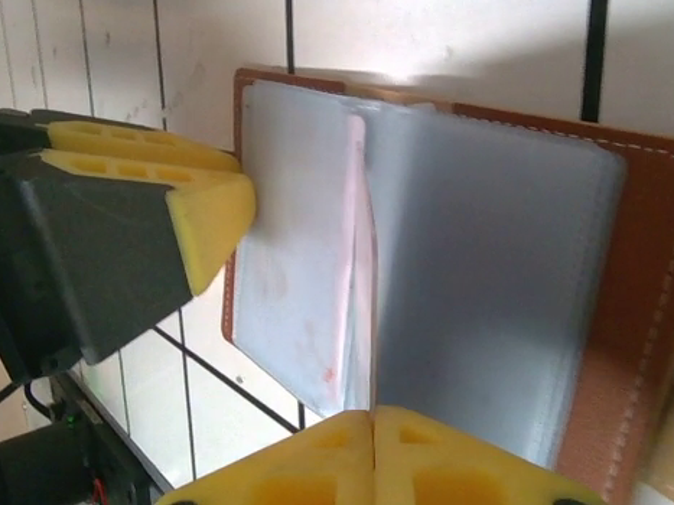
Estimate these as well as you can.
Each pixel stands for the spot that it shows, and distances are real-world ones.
[INFO] spatial distance the point at (526,82) to the point at (82,214): 11.2 cm
[INFO] estimated 3D distance, the point at (375,240) to the point at (279,300): 5.6 cm
[INFO] 3D dist the point at (152,247) to the point at (296,137): 5.2 cm
